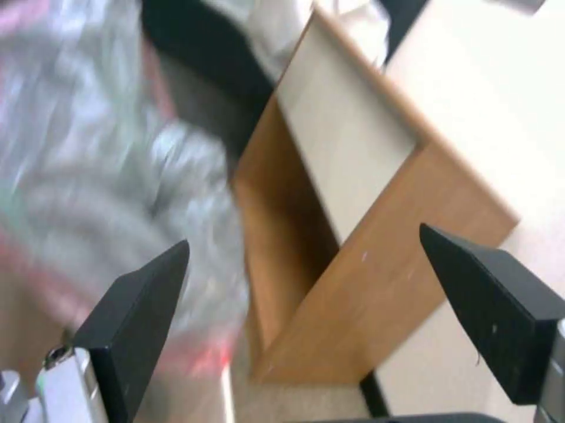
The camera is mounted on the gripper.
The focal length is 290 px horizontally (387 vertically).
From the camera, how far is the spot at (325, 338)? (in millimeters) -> approximately 519 millimeters
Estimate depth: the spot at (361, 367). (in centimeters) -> approximately 65.5 centimeters
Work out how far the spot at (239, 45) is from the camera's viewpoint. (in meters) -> approximately 0.647 meters
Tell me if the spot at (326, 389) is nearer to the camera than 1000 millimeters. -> yes
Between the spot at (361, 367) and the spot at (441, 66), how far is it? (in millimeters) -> approximately 578 millimeters
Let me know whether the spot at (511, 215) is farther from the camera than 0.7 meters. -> no
